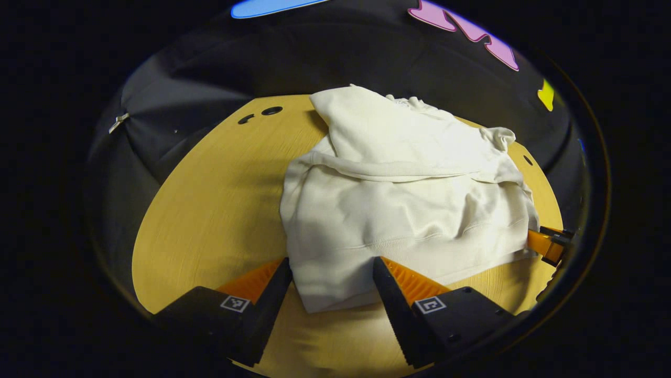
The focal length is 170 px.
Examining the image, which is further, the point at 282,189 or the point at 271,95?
the point at 271,95

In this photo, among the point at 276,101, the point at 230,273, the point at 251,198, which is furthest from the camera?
the point at 276,101

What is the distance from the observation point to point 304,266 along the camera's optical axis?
0.13 m

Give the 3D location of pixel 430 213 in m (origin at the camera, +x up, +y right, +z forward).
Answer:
(-0.026, 0.105, 0.162)

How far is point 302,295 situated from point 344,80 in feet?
1.61

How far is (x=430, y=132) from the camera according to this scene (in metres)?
0.26

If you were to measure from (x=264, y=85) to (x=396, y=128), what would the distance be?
1.331ft

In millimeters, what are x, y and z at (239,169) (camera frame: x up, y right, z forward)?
(41, -144, 223)

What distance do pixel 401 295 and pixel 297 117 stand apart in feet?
1.21

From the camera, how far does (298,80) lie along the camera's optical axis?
13.81 inches

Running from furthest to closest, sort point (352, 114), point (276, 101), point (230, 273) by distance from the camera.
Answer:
1. point (276, 101)
2. point (352, 114)
3. point (230, 273)

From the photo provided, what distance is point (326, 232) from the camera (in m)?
0.15

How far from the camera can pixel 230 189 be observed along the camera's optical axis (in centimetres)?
19.7

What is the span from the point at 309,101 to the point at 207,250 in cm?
43.0

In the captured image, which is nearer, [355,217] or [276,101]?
[355,217]

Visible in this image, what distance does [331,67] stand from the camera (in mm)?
304

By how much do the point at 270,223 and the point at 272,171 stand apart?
0.285 feet

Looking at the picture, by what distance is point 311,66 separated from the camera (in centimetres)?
30.3

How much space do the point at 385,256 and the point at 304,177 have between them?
13.2 centimetres

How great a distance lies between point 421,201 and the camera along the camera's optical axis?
172 mm

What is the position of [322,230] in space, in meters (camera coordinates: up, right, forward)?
(-0.038, -0.012, 0.150)

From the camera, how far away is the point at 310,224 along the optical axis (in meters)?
0.15

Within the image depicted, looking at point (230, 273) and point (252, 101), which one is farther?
point (252, 101)
